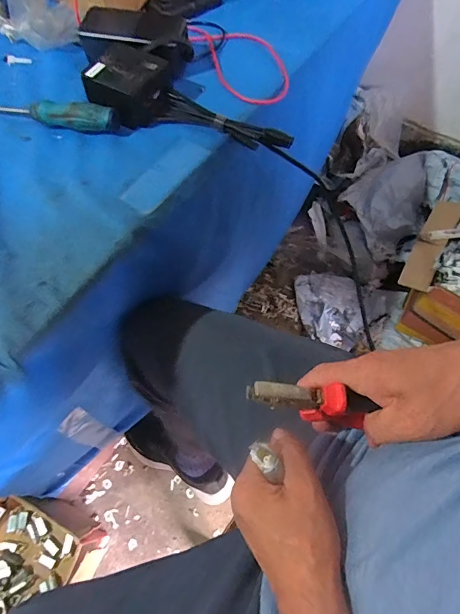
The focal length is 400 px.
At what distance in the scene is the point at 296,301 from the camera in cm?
107.3

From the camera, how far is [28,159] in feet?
1.49

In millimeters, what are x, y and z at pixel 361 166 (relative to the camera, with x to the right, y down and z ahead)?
(320, -344, 977)

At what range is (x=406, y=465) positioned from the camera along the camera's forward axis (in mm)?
281

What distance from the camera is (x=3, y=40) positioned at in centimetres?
55.6

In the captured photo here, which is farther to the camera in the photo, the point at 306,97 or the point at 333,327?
the point at 333,327

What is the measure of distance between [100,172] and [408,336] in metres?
0.84

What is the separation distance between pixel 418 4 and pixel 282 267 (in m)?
0.62

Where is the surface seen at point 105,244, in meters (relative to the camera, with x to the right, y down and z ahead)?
(-0.123, -0.061, 0.394)

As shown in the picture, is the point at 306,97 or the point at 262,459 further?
the point at 306,97

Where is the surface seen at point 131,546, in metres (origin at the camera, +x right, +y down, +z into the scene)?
(-0.202, 0.492, 0.821)

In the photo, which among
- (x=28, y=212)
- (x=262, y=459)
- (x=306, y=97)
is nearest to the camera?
(x=262, y=459)

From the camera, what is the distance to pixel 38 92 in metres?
0.52

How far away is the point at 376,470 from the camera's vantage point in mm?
296

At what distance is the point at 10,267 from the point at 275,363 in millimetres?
289

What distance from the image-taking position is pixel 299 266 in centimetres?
111.3

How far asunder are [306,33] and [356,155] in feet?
1.10

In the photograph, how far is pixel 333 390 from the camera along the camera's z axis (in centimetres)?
28.8

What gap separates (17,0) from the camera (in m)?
0.54

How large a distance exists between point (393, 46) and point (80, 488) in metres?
1.16

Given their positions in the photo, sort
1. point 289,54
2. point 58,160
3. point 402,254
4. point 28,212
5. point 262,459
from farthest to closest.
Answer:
1. point 402,254
2. point 289,54
3. point 58,160
4. point 28,212
5. point 262,459

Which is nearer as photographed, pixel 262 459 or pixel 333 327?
pixel 262 459

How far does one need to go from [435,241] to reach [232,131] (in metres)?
0.63
